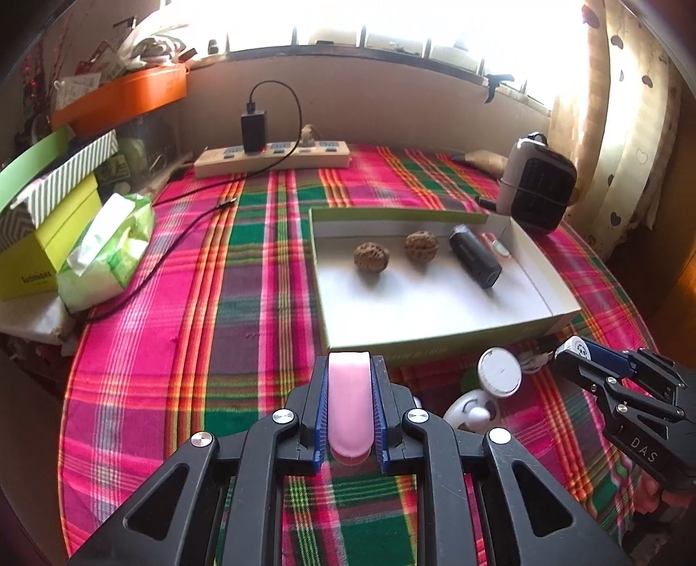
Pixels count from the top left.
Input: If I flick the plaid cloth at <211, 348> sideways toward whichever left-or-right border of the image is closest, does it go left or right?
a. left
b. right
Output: a
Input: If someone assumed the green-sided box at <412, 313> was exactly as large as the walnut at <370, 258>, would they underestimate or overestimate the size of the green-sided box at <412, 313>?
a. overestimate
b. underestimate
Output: b
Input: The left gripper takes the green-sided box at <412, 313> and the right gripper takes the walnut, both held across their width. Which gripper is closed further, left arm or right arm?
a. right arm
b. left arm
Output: a
